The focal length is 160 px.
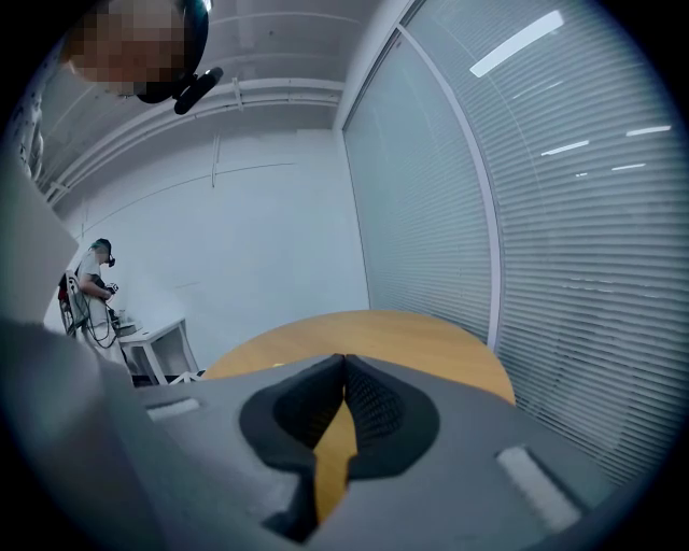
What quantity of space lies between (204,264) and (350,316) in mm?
1552

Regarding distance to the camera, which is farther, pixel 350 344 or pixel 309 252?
pixel 309 252

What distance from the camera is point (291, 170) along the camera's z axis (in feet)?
5.099

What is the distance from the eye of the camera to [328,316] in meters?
0.945

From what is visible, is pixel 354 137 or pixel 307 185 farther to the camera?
pixel 307 185

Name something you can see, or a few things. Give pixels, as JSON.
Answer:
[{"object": "distant person", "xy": [97, 281]}]

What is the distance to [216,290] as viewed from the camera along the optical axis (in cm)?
138.1

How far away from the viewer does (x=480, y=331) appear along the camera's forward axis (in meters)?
0.523

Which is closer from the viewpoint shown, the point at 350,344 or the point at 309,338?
the point at 350,344

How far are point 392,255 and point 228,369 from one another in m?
1.070

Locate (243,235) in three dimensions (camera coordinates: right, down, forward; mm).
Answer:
(-1007, -407, 1443)

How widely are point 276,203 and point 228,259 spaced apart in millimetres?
742

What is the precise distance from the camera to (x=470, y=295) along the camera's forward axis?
22.19 inches

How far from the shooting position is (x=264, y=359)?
53.3 centimetres

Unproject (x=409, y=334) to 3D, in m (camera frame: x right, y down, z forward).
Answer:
(0.253, 0.229, 0.591)

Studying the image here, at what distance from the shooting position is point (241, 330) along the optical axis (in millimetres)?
1466

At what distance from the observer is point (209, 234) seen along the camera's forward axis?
1.334 metres

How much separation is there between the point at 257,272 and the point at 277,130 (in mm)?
1723
